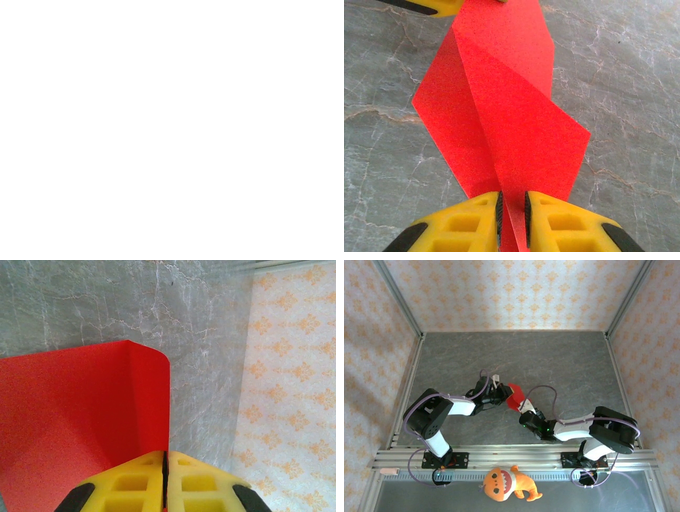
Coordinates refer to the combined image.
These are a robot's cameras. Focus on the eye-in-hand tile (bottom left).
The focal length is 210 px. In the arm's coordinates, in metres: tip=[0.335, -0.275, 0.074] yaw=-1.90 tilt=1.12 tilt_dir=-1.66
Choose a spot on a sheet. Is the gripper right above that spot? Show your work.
Sheet: at (79, 428)
Where the gripper would land: (81, 438)
Error right in the image ≈ -0.001 m
Error up in the image ≈ 0.006 m
Image right, in the arm's axes = (cos(yaw), sin(yaw)) = (cos(-1.90), sin(-1.90)) = (-0.323, -0.946)
Image up, in the arm's axes = (-sin(yaw), cos(yaw)) = (0.946, -0.323)
Move = error right × image right + error up × image up = -0.001 × (-0.323, -0.946) + 0.006 × (0.946, -0.323) = (0.006, -0.001) m
Goal = tip + move = (0.335, -0.275) + (0.006, -0.001) = (0.341, -0.276) m
Length of the move = √(0.006² + (-0.001)²) = 0.006 m
Lined up (within 0.02 m)? 0.006 < 0.02, so yes
